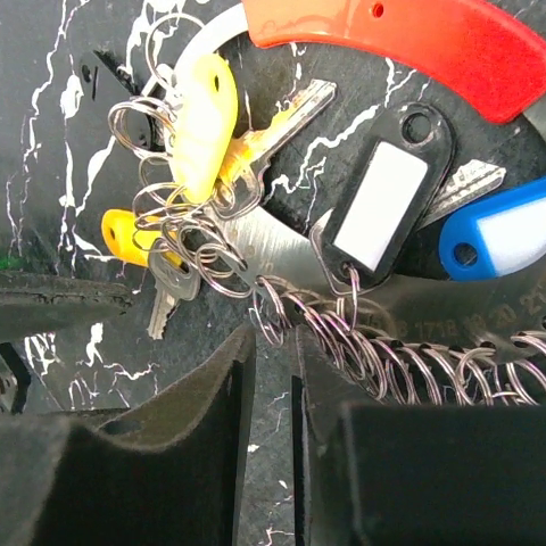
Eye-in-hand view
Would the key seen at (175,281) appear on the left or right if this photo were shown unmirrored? left
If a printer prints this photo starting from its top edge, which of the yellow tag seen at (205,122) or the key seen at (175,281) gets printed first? the yellow tag
